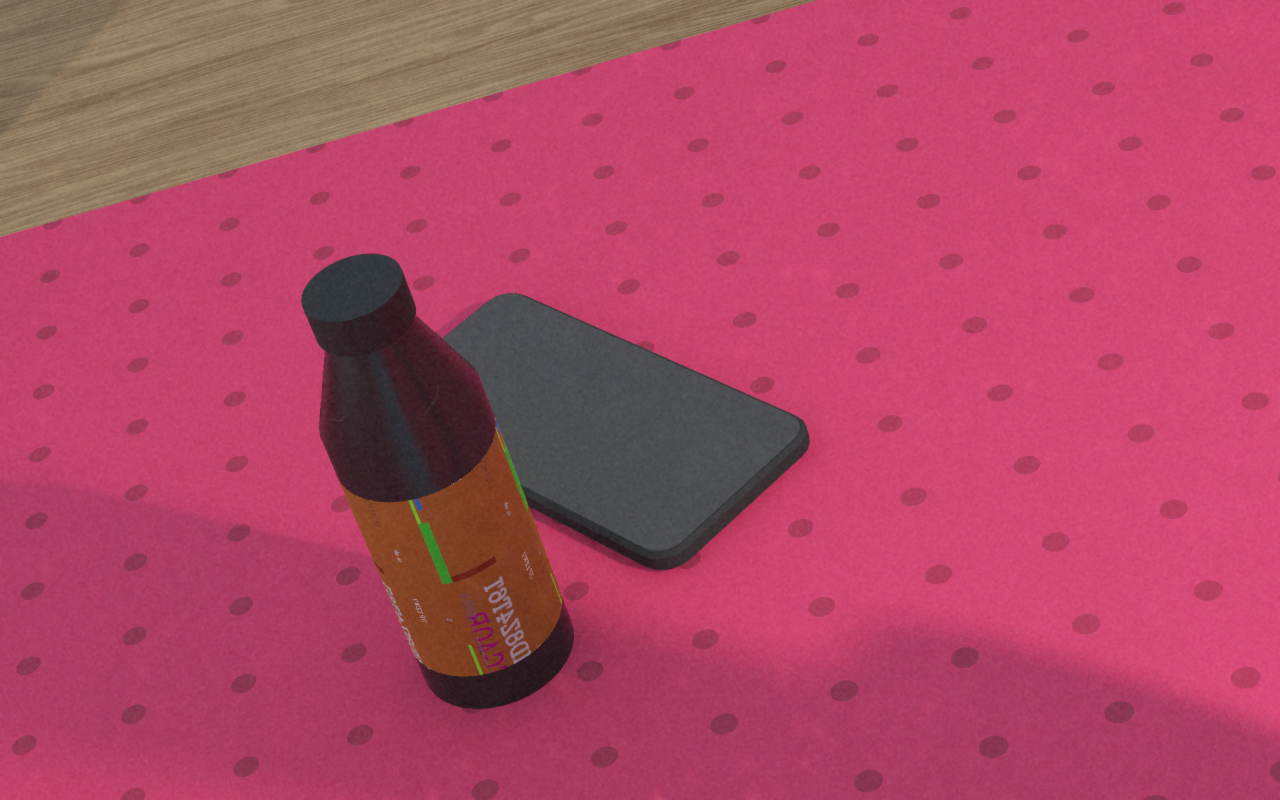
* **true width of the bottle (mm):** 49
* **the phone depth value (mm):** 944
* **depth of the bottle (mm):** 816
